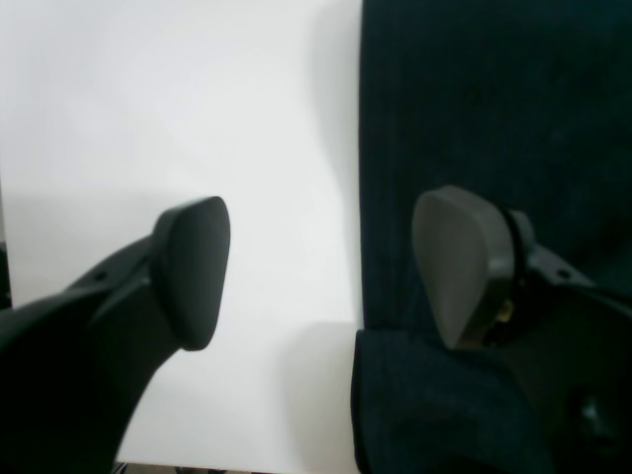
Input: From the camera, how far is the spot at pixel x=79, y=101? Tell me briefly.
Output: In camera coordinates, the spot at pixel x=79, y=101 has a depth of 25.2cm.
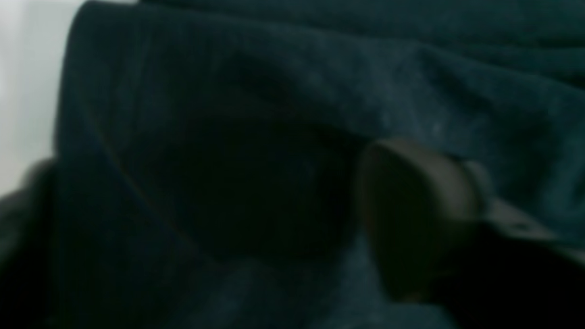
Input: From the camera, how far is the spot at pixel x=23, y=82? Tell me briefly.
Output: In camera coordinates, the spot at pixel x=23, y=82 has a depth of 10.6cm.
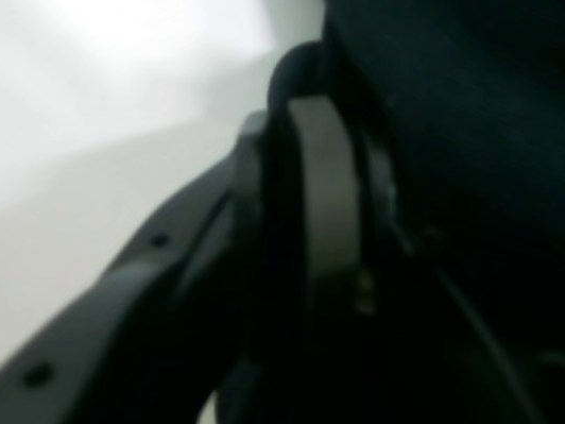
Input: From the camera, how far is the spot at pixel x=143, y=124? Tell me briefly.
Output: In camera coordinates, the spot at pixel x=143, y=124 has a depth of 12.1cm.
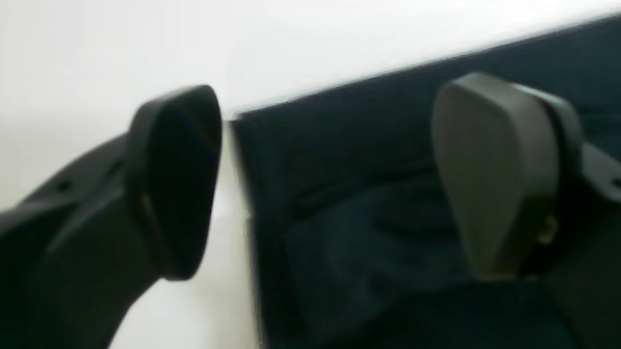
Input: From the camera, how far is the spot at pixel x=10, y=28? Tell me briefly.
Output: In camera coordinates, the spot at pixel x=10, y=28 has a depth of 19.8cm.
